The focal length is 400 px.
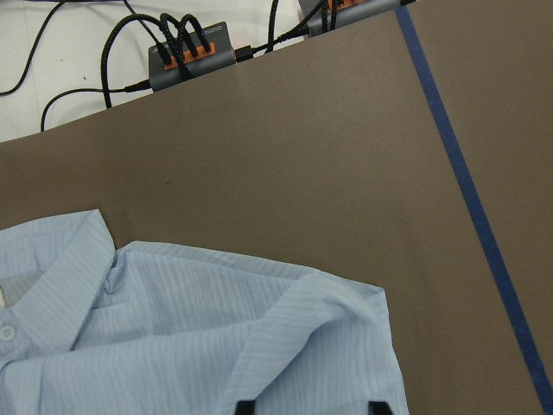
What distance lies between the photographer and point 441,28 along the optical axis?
12.23 inches

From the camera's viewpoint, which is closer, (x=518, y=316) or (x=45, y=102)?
(x=518, y=316)

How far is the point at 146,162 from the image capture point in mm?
326

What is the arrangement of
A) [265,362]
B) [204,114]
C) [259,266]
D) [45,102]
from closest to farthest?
[265,362] < [259,266] < [204,114] < [45,102]

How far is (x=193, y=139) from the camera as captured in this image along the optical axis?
324mm

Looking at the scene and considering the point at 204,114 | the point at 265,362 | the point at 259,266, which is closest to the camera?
the point at 265,362

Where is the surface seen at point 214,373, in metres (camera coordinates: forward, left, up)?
(0.285, 0.045, -0.119)

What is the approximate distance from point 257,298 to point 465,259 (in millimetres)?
149

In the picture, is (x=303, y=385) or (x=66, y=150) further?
(x=66, y=150)

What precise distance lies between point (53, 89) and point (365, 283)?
1.412ft

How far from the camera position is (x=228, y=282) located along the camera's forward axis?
0.296 meters

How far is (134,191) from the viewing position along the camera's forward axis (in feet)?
1.057

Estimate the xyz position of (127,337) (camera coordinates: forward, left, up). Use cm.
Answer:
(29.8, 11.2, -9.8)

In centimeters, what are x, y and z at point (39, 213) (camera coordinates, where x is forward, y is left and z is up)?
(33.0, 19.7, -0.6)

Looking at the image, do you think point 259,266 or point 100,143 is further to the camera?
point 100,143

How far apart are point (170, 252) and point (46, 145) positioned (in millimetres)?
148

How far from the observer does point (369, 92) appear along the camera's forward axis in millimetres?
309

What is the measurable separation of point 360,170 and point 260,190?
7.7 centimetres

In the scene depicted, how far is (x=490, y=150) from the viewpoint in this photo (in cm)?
28.8

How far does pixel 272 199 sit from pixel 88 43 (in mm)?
344

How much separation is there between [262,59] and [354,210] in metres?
0.146

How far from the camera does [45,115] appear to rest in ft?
1.486

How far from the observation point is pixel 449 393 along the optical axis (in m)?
0.262
